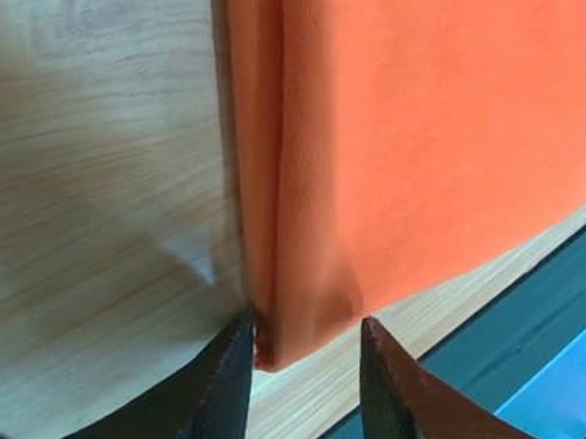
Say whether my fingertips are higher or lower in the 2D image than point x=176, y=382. higher
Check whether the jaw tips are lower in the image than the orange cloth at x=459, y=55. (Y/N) Y
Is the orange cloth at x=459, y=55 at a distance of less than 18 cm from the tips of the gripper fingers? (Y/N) Y
